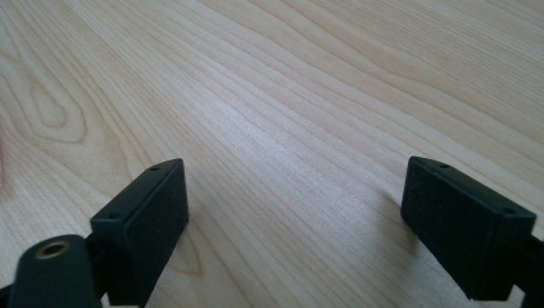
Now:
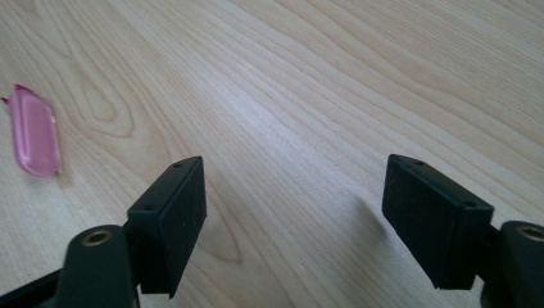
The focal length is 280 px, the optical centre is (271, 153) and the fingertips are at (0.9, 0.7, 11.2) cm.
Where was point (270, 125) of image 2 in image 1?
[234, 123]
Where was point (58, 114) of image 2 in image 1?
[2, 122]
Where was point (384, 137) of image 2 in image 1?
[357, 131]
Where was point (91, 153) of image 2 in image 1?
[37, 162]
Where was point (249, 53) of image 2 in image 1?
[214, 50]
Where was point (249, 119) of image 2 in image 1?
[213, 119]
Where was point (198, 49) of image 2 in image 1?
[159, 48]
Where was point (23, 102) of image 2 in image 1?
out of view
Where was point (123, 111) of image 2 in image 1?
[76, 115]
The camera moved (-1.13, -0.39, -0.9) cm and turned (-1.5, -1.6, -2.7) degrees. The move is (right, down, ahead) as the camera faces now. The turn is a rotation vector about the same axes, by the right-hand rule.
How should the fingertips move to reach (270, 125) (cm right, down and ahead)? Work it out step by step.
Same point in image 1: (234, 123)
Lens distortion: small
With the camera's turn undone = (234, 123) rotated by (1.5, 1.6, 2.7) degrees = (243, 114)
Parallax in x = 243 − 270 = -27 px
Pixels from centre = 243 − 271 = -28 px
Depth = (focal length × move right − pixels from centre × move ahead) ÷ parallax = (280 × (-1.13) − (-28) × (-0.9)) ÷ (-27) = (-316.4 − 25.2) ÷ (-27) = -341.6 ÷ (-27) = 12.7 cm
Right of the camera = (x − centre x) × depth ÷ focal length = (270 − 271) × 12.7 ÷ 280 = 0.0 cm
Down from the camera = (y − centre y) × depth ÷ focal length = (125 − 153) × 12.7 ÷ 280 = -1.3 cm
Offset = (right, down, depth) − fingertips = (0.0, -1.3, 12.7) − (0.9, 0.7, 11.2) = (-0.9, -2.0, 1.5) cm
Is that point where the fingertips would close? no
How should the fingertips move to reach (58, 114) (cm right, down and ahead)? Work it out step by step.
Same point in image 1: (2, 122)
Lens distortion: small
With the camera's turn undone = (2, 122) rotated by (1.5, 1.6, 2.7) degrees = (18, 103)
Parallax in x = 18 − 58 = -40 px
Pixels from centre = 18 − 271 = -253 px
Depth = (focal length × move right − pixels from centre × move ahead) ÷ parallax = (280 × (-1.13) − (-253) × (-0.9)) ÷ (-40) = (-316.4 − 227.7) ÷ (-40) = -544.1 ÷ (-40) = 13.6 cm
Right of the camera ≈ -10.5 cm
Down from the camera ≈ -1.9 cm
Offset = (right, down, depth) − fingertips = (-10.5, -1.9, 13.6) − (0.9, 0.7, 11.2) = (-11.4, -2.6, 2.4) cm
Is that point where the fingertips would close? no
